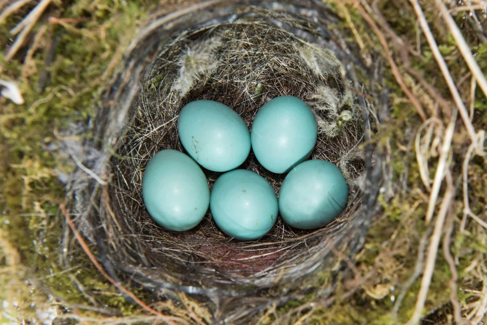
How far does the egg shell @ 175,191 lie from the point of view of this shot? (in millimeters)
114 mm.
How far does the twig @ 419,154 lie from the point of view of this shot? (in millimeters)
89 mm.
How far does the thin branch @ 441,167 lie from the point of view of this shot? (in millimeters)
89 mm.
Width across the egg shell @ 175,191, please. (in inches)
0.7 in.
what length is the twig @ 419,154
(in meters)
0.015 m.
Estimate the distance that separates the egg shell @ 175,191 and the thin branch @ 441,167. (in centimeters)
6.7 cm.
